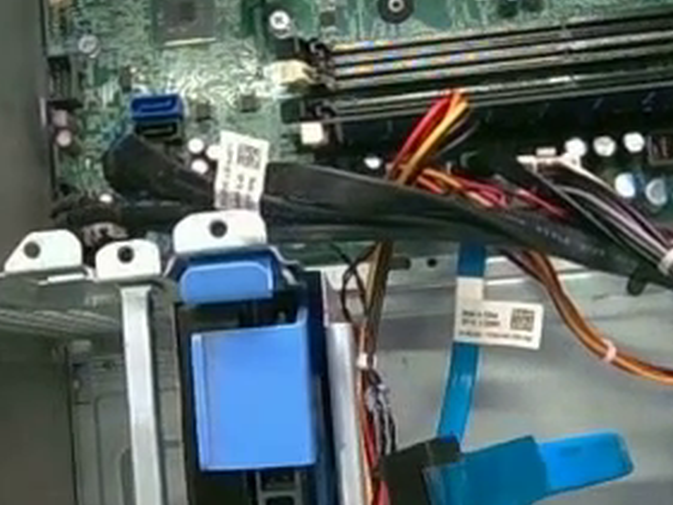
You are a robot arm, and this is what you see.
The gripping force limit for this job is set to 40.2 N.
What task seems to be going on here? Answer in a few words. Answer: Working inside an open computer
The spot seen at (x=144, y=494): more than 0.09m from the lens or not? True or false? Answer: true
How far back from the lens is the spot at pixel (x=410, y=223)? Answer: 0.252m
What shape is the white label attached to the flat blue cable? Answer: The label is rectangular.
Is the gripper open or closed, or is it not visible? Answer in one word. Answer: Unseen
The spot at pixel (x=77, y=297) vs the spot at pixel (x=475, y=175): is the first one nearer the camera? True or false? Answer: true
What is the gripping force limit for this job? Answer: 40.2 N
